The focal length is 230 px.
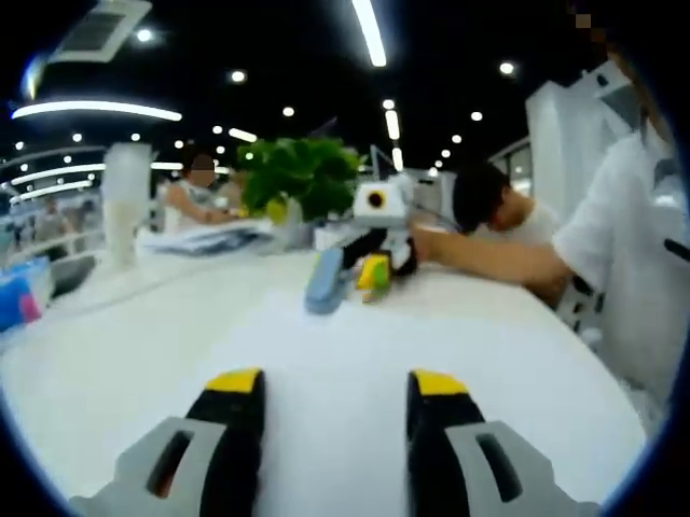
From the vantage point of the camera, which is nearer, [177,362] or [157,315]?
[177,362]

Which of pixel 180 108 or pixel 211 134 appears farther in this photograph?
pixel 211 134

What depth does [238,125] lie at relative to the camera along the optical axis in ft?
12.83

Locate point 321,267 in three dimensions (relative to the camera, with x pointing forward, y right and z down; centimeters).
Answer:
(21.2, -2.0, 0.1)

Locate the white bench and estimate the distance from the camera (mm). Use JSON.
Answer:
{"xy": [518, 355], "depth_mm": 136}

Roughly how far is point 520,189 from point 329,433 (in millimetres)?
5388

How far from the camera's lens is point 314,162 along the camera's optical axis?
465 mm

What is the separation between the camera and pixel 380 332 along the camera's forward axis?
18.4 centimetres

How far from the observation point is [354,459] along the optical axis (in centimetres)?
7.3

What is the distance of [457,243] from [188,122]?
17.368ft

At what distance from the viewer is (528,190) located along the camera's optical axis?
3236 mm

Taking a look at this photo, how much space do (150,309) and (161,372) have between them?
11.5cm

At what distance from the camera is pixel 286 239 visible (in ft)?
1.73

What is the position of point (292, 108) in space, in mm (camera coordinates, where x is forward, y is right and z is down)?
(3507, -952, -2990)

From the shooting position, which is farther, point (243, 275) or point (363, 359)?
point (243, 275)

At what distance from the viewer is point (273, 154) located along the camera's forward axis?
411 millimetres

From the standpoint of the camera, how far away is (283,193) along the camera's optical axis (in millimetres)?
464

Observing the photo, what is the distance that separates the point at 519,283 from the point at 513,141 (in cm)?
535.0
